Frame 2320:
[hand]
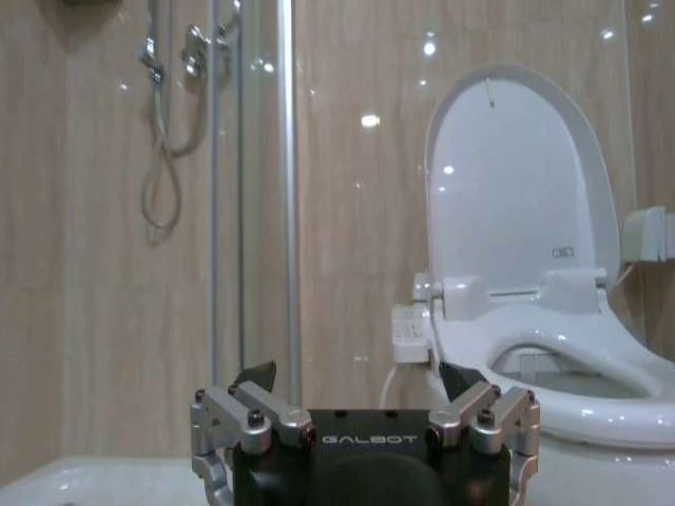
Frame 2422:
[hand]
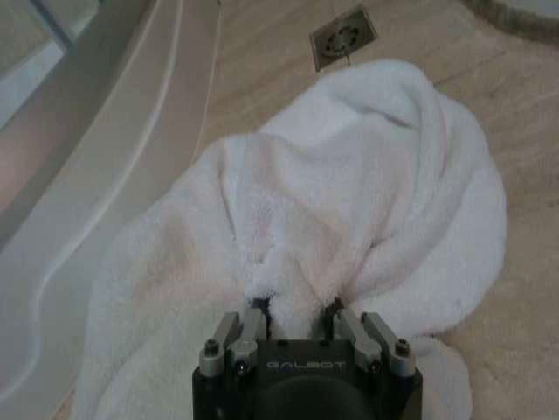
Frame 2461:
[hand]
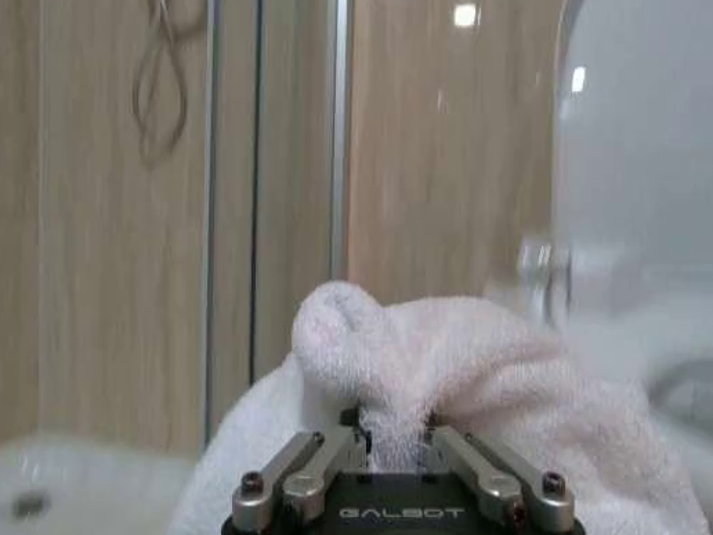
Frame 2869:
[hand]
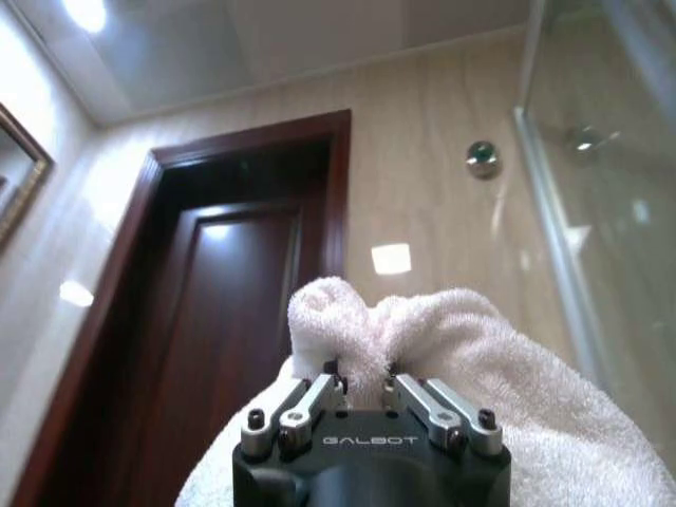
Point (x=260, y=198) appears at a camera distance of 110.3 cm.
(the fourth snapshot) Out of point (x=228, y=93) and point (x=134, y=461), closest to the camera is point (x=134, y=461).
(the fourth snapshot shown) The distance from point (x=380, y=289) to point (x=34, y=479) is 83.4 cm.
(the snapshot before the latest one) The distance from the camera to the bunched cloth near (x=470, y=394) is 20.1 cm.
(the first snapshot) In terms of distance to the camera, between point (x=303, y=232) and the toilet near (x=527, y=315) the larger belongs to point (x=303, y=232).
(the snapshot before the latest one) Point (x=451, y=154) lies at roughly 98.5 cm from the camera.
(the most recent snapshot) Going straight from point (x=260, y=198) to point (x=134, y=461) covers 63.5 cm.
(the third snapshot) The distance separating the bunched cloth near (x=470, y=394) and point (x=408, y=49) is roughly 91.0 cm.
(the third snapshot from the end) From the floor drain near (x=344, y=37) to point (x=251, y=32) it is 22.4 cm.
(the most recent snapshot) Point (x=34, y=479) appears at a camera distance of 76.1 cm.
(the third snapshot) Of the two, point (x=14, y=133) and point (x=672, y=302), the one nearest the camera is point (x=672, y=302).
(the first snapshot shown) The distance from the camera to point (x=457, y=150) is 86.8 cm.
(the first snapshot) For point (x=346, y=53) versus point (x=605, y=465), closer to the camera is point (x=605, y=465).
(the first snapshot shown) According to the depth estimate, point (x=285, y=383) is 108.8 cm from the camera.
